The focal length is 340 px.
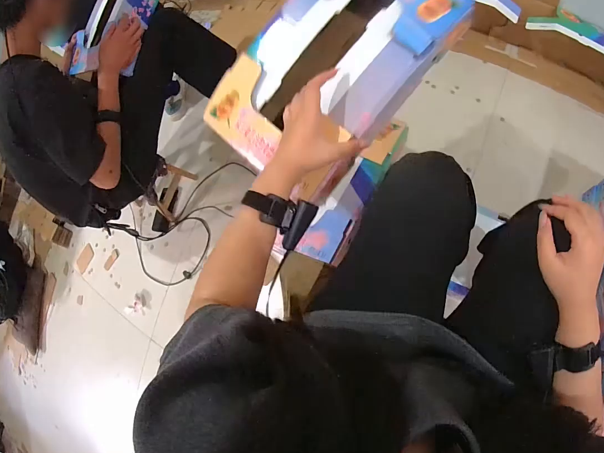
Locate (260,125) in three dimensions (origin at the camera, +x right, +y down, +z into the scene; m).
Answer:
(-0.070, -0.152, 0.509)

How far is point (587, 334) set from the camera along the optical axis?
26.7cm

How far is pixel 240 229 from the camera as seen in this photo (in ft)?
1.29

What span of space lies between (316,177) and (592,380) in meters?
0.46

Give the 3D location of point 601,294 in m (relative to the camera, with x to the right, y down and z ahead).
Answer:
(0.696, 0.170, 0.569)

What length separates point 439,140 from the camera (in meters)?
1.03

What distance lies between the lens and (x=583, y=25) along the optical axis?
709 millimetres

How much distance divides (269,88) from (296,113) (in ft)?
0.30

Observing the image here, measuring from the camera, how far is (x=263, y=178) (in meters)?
0.43

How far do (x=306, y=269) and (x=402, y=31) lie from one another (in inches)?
14.52

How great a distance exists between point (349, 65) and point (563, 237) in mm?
357

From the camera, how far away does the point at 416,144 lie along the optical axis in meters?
1.05

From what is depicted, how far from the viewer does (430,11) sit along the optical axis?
380 millimetres

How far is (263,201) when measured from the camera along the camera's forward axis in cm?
42.0

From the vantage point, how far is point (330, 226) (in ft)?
2.29

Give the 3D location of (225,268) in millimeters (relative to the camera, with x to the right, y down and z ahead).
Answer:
(-89, 47, 387)
